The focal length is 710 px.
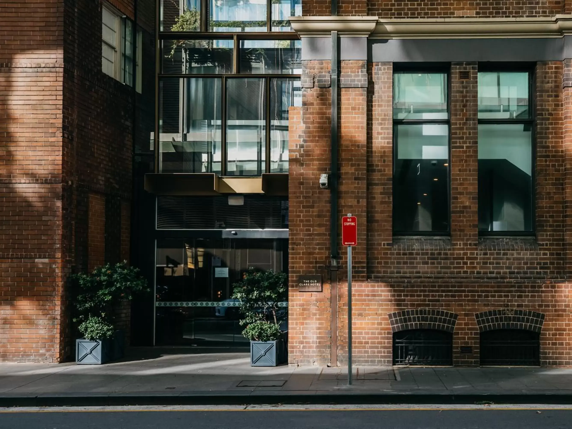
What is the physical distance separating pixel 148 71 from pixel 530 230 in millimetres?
10279

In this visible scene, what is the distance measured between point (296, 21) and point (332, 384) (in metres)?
6.98

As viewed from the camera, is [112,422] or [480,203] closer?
[112,422]

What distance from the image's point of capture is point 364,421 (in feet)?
31.0

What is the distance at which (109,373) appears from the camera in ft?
43.8

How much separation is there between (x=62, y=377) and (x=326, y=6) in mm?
8684

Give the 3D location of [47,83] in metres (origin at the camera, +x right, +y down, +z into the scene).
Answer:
(-4.93, -2.71, 14.55)

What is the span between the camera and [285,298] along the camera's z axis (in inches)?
615

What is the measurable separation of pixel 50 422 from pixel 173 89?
9.53 m

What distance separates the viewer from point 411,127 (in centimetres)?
1434

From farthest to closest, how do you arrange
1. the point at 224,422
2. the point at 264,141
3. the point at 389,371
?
1. the point at 264,141
2. the point at 389,371
3. the point at 224,422

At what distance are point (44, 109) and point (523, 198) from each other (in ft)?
32.6

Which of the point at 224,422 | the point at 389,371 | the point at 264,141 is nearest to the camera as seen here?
the point at 224,422

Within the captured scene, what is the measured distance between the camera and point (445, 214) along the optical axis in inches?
556

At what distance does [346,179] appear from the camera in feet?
45.6

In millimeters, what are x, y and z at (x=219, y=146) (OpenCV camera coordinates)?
(-1589, -1643, 16965)

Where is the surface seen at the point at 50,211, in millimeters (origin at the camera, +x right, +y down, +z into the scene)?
(-4832, -64, 14453)

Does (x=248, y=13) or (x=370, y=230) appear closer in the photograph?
(x=370, y=230)

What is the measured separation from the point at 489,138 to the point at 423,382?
5.28 metres

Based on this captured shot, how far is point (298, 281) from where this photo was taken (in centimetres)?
1391

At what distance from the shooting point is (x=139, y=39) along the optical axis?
18.0 meters

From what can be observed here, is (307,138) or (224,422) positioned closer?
(224,422)

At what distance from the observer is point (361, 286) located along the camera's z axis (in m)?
13.8
